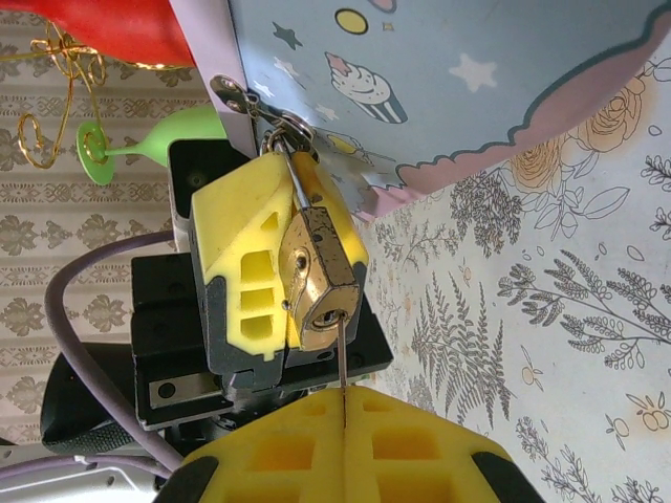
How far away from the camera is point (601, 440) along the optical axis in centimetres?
14.3

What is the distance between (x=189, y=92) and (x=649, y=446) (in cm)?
75.6

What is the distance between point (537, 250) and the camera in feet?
0.579

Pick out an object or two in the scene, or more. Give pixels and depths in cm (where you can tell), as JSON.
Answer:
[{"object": "small silver hasp", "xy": [236, 96]}, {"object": "tiny brass-gold padlock", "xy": [320, 263], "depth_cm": 9.5}, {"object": "thin silver key", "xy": [343, 351]}]

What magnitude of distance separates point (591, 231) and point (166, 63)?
332mm

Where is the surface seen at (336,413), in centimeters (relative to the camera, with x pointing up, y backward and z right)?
(-3.0, -7.6, 0.0)

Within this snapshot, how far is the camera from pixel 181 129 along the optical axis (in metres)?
0.463

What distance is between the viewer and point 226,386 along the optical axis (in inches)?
5.67

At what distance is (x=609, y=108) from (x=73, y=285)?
81.0 cm

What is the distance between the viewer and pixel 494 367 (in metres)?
0.215

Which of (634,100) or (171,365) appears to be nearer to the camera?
(634,100)

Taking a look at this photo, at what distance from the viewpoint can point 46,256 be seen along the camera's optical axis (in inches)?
27.62

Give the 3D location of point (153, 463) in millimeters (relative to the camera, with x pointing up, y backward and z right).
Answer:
(-132, -252, -115)

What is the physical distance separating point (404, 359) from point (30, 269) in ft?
2.223

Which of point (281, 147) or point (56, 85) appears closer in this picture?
point (281, 147)

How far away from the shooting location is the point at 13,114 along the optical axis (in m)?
0.668

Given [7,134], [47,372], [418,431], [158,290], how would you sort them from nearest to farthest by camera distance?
[418,431] → [158,290] → [7,134] → [47,372]

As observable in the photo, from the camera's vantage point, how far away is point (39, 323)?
0.713 meters
